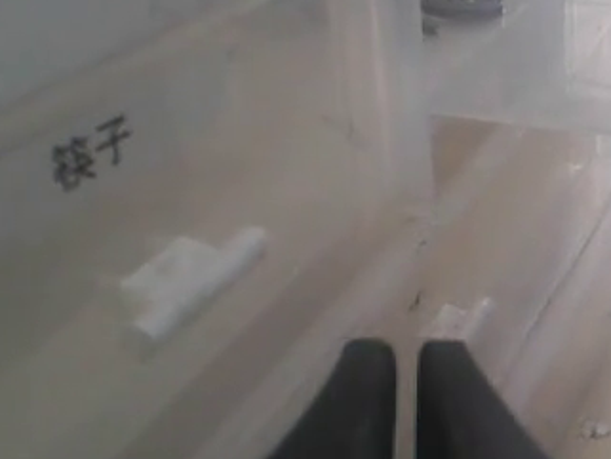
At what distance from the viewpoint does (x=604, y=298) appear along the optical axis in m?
0.382

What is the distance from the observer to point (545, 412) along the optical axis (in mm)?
327

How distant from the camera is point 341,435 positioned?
0.296ft

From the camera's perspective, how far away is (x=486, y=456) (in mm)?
86

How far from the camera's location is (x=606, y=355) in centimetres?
35.8

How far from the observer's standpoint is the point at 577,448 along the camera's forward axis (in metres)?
0.319

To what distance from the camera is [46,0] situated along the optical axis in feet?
0.300

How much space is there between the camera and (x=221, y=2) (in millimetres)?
111
